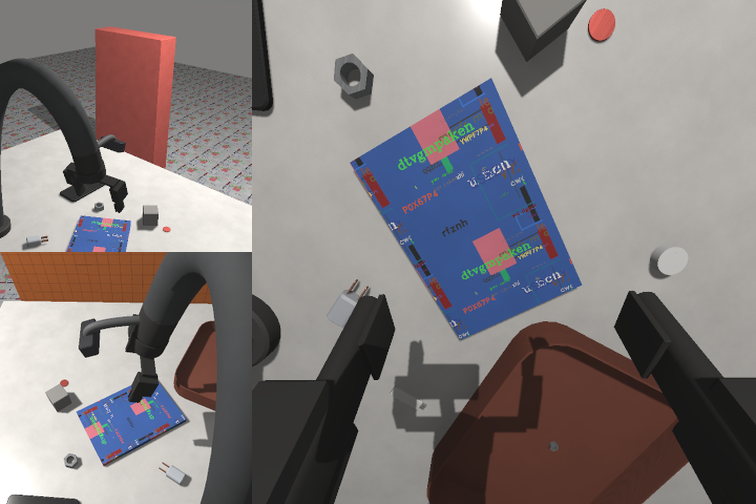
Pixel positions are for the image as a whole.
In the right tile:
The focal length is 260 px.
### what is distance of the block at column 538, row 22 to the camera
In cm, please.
approximately 17.8 centimeters

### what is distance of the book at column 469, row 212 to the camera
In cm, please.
approximately 23.7 centimeters

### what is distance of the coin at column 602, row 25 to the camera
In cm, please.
approximately 21.7 centimeters

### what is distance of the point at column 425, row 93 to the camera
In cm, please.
approximately 21.5 centimeters

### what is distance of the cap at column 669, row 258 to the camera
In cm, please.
approximately 27.3 centimeters

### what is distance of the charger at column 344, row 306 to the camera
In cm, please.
approximately 24.3 centimeters

